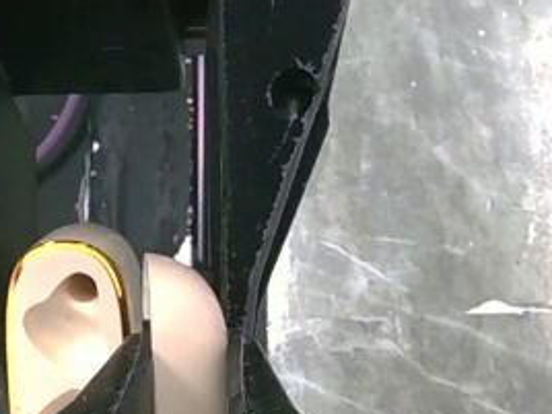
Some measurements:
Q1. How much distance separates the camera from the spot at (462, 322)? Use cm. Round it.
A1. Roughly 41 centimetres from the viewpoint.

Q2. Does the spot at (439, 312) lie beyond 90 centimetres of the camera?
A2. no

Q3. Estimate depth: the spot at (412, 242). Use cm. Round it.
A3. Maybe 42 centimetres.

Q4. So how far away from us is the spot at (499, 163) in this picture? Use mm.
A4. It's 425 millimetres away.

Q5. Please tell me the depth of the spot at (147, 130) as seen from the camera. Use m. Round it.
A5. It's 0.47 metres away.

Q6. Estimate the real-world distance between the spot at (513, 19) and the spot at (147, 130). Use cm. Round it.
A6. It's about 21 centimetres.

